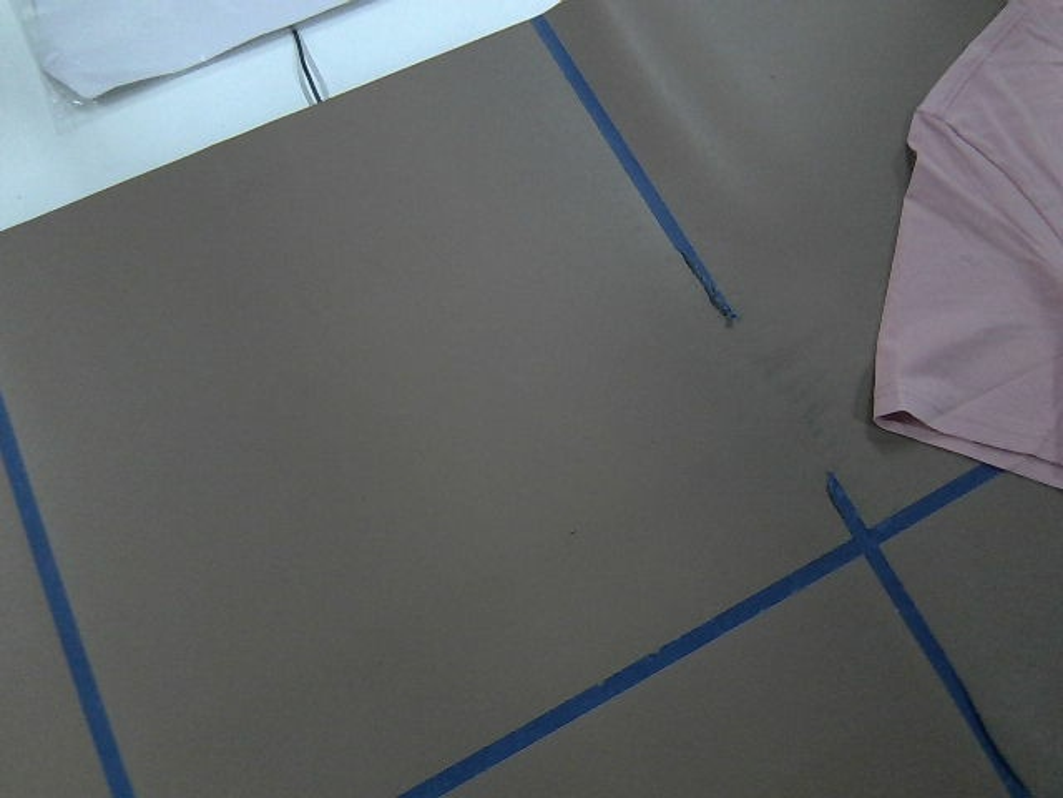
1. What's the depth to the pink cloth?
46.3 cm.
